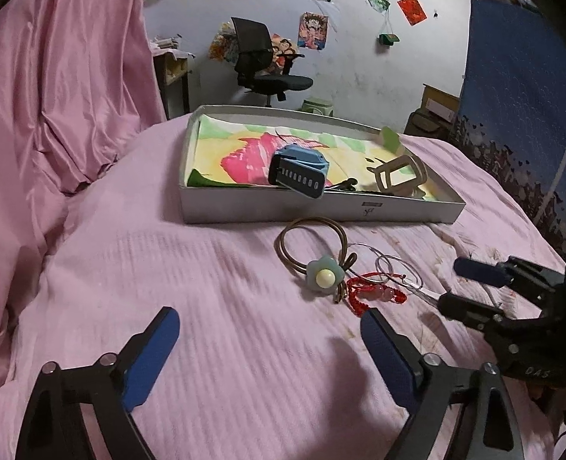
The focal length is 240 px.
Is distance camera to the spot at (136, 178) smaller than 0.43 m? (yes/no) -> yes
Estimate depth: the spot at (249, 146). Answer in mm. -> 294 mm
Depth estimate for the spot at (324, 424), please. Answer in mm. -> 75 mm
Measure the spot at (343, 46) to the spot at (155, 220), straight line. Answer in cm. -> 229.5 cm
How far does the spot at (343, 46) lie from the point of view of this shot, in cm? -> 162.4 cm
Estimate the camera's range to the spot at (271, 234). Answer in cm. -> 18.0 cm
